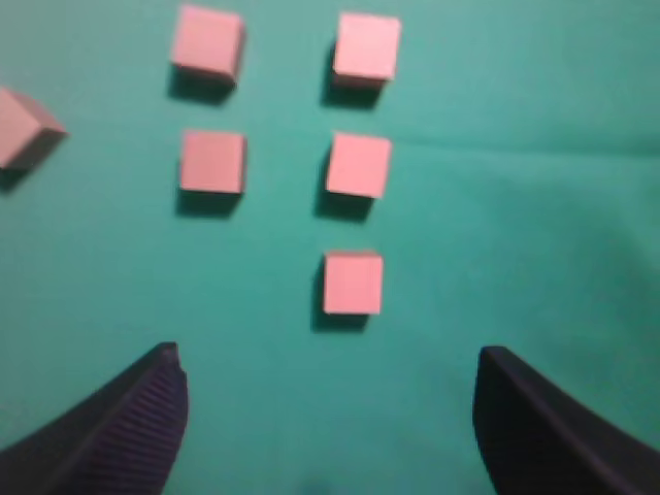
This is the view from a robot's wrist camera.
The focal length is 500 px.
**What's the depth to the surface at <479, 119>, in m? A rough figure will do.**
0.30 m.

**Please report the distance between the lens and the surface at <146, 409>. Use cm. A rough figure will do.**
9 cm.

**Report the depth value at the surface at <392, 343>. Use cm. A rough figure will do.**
29 cm.

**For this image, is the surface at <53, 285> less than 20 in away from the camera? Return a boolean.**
True

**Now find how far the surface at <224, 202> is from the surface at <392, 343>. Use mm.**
125 mm.

